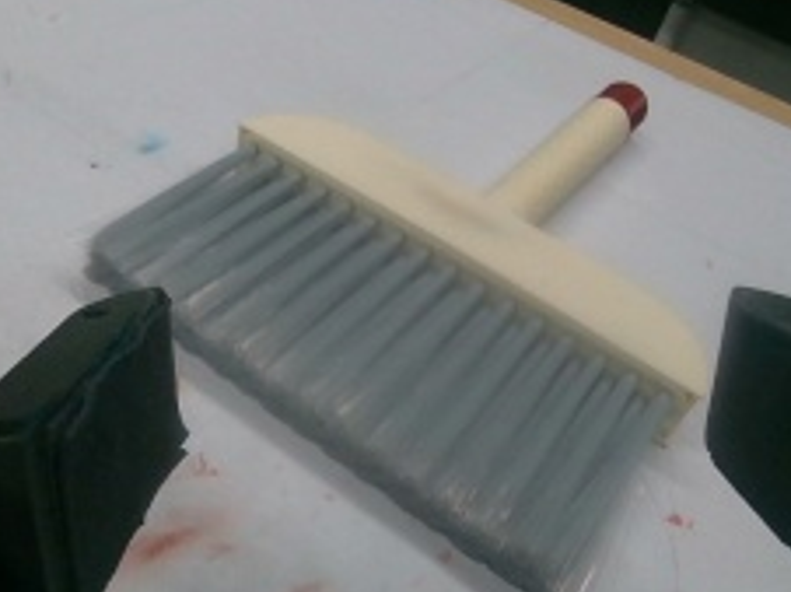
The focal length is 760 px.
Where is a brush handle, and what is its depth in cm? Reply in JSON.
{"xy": [530, 190], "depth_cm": 26.3}
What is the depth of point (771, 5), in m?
1.46
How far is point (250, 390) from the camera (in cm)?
19.0
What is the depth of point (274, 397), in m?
0.19
